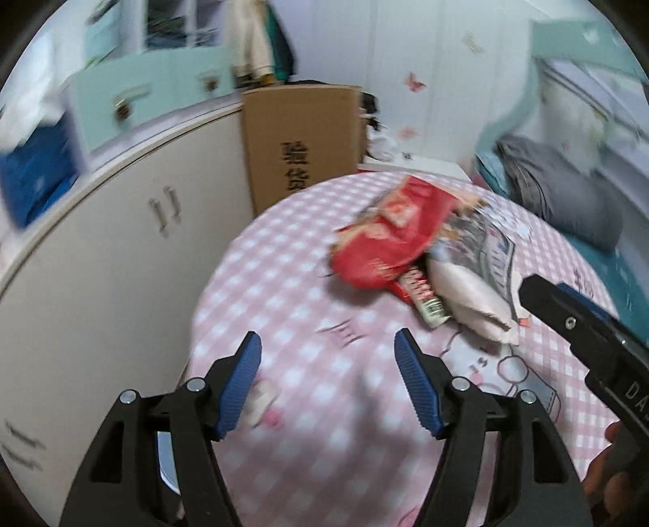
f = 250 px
Query: Is it point (341, 243) or point (458, 183) that's farther from the camera?
Result: point (458, 183)
Query: Please determine how far apart point (458, 183) and point (366, 69) are.
Result: 1.253m
Query: depth of point (359, 163)
Result: 1.242m
Query: When you look at this photo, can you tell me which of the two, point (366, 69) or point (428, 129), is positioned farther away from the camera that took it?
Result: point (428, 129)
Query: Estimate how far from the lens point (299, 196) is.
Result: 0.336m
Query: What's the distance from my viewpoint to point (219, 281)?
Result: 0.221m
